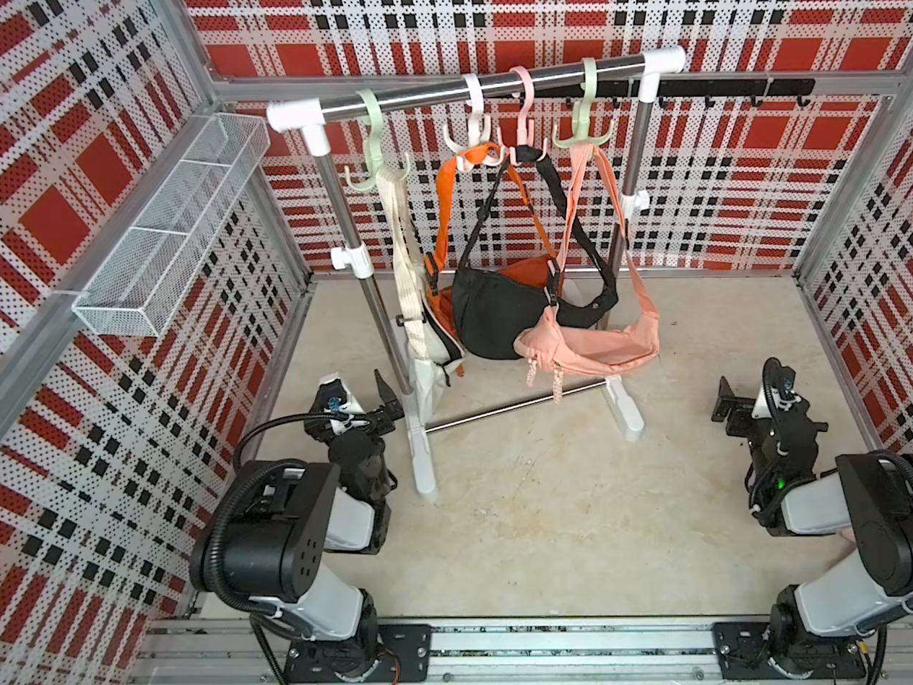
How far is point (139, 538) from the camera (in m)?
0.761
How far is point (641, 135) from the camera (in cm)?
69.5
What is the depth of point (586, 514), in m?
0.880
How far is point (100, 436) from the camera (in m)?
0.699
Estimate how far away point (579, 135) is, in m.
0.695
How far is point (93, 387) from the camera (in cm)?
68.6
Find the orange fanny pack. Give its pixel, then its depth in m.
(443, 295), 0.829 m
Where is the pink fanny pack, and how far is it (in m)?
(557, 345), 0.801 m
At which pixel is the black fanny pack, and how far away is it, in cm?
(491, 312), 83.4 cm
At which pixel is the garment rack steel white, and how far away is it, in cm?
(353, 259), 70.3 cm
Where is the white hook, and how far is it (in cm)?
(477, 128), 64.7 cm
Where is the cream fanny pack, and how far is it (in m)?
(427, 347), 0.741 m
